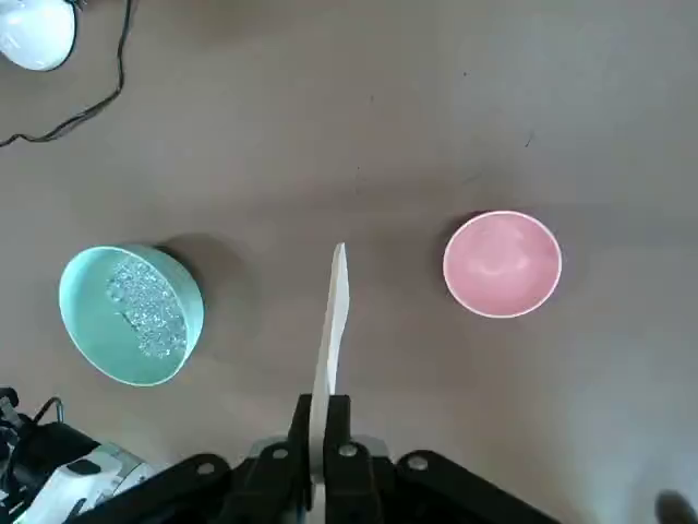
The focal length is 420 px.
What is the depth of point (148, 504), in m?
0.09
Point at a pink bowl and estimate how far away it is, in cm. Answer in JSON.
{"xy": [503, 259], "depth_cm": 49.5}
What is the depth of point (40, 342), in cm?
74.0
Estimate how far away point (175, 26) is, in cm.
51.6
